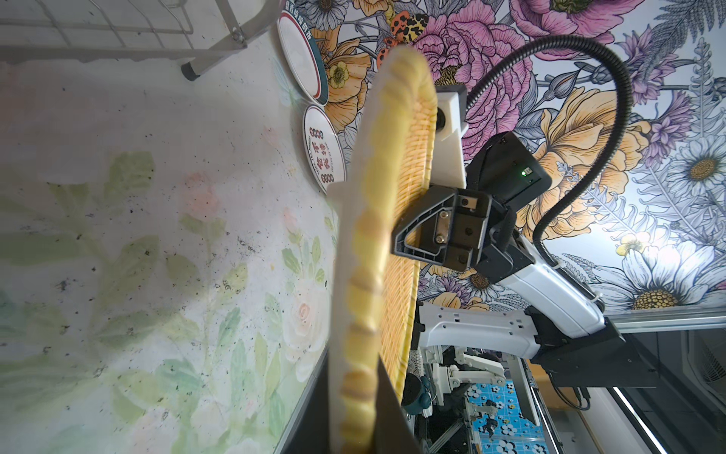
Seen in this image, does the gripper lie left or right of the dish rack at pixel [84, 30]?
right
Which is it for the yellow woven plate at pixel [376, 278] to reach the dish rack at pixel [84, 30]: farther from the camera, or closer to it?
farther
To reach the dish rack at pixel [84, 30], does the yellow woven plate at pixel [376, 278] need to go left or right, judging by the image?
left
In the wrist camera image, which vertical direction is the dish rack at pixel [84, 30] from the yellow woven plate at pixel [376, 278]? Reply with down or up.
up
